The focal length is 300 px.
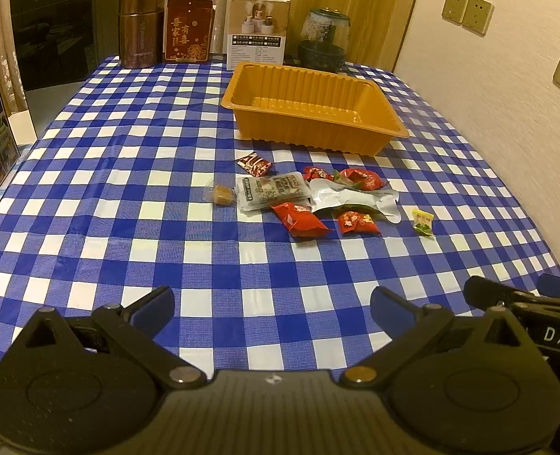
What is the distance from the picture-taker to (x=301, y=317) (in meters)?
0.26

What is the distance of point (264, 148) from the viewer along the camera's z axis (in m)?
0.43

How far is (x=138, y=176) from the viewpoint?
34.4 cm

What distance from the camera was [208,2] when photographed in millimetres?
510

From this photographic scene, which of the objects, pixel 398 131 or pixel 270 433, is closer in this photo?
pixel 270 433

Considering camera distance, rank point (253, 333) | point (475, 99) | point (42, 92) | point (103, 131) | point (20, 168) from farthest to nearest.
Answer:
point (42, 92), point (475, 99), point (103, 131), point (20, 168), point (253, 333)

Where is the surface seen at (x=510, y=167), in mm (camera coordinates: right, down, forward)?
(485, -119, 484)

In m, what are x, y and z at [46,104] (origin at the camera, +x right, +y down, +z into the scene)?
(-0.779, -0.403, 0.711)

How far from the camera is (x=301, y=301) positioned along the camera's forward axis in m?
0.27

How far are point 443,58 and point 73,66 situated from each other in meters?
1.07

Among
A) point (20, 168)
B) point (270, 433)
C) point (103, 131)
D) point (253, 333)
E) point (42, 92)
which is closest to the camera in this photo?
point (270, 433)

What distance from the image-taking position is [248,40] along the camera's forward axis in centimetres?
57.6

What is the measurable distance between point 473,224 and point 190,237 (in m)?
0.40

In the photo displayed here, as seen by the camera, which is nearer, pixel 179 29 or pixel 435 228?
pixel 435 228

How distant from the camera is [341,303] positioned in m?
0.27

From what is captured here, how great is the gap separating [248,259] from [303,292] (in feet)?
0.21

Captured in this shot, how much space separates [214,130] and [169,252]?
0.780ft

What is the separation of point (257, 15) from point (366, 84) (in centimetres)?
28.1

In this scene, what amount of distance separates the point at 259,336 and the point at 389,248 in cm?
18.1

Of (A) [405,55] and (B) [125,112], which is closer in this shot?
(B) [125,112]

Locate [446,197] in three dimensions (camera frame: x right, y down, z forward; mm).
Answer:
(261, -45, 418)

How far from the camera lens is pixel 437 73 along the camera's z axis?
643 millimetres

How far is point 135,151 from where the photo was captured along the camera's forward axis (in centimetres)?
37.7
